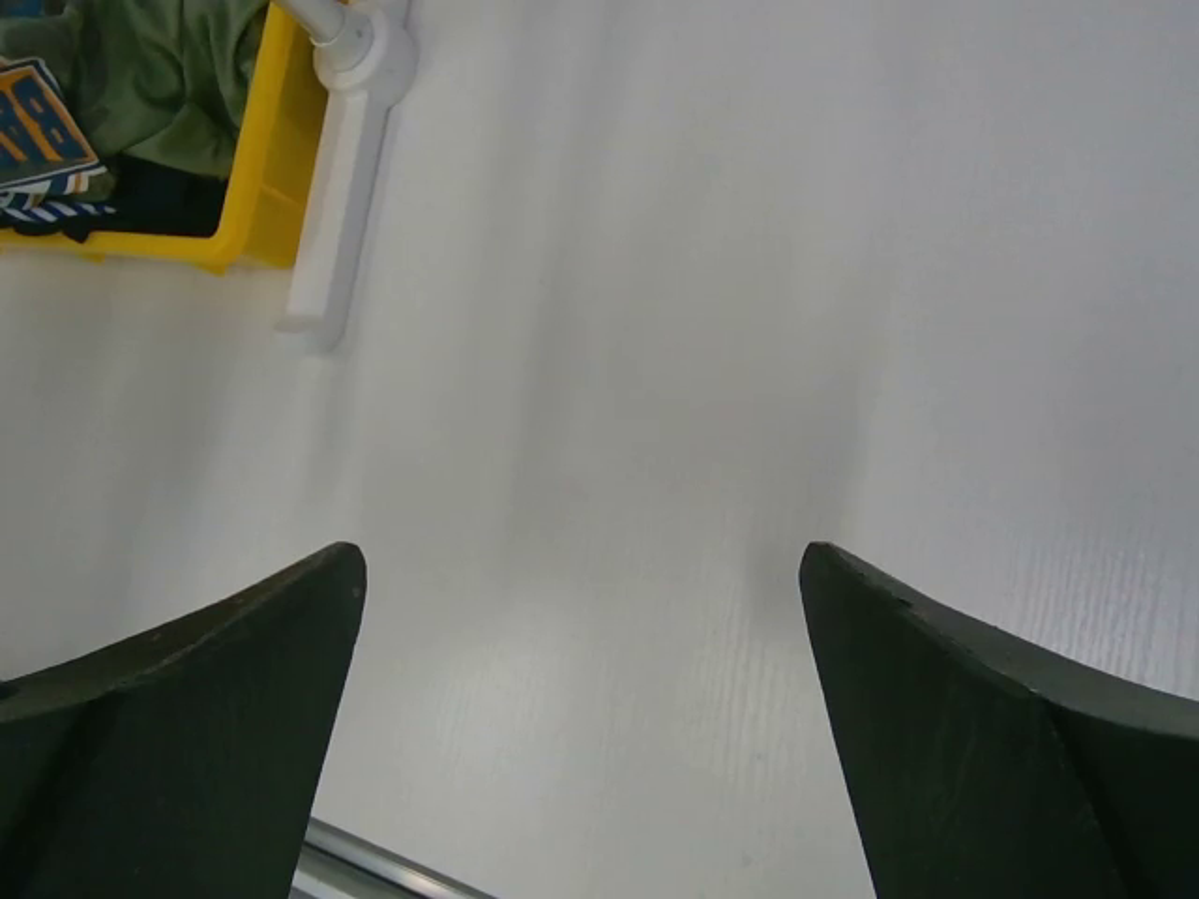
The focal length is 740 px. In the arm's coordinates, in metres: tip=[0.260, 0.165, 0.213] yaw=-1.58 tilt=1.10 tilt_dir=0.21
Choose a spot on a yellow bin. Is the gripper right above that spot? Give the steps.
Yellow bin: pixel (259, 225)
Spot straight below the gripper: (756, 575)
Gap right in the image: about -0.270 m
Gap up in the image: about 0.200 m
Image right, in the arm's axes = (cos(yaw), sin(yaw)) = (cos(-1.58), sin(-1.58)) = (-0.009, -1.000)
Image up, in the arm's axes = (-sin(yaw), cos(yaw)) = (1.000, -0.009)
Move = gap right * image right + gap up * image up = -0.270 * (-0.009, -1.000) + 0.200 * (1.000, -0.009) = (0.202, 0.268) m
Target = tip + move = (0.260, 0.165) + (0.202, 0.268) = (0.462, 0.433) m
Distance to move = sqrt(0.202^2 + 0.268^2) = 0.336 m
Lined up (within 0.02 m)? 0.336 >= 0.02, so no
